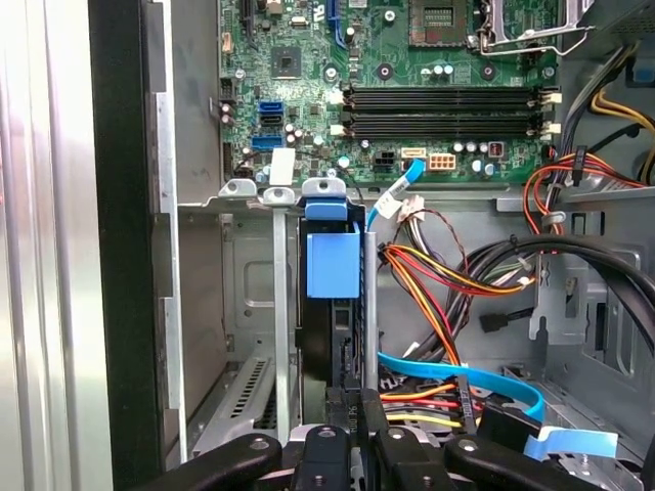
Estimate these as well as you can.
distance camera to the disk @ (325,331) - 16.9 centimeters.
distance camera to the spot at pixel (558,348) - 29.4 centimeters.
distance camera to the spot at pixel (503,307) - 31.9 centimeters.
